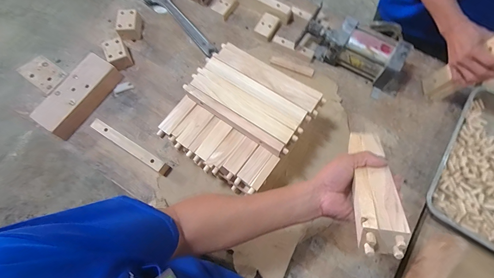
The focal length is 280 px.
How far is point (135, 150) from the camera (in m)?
0.687
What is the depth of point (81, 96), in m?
0.711
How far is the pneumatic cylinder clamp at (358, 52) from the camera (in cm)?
76.4
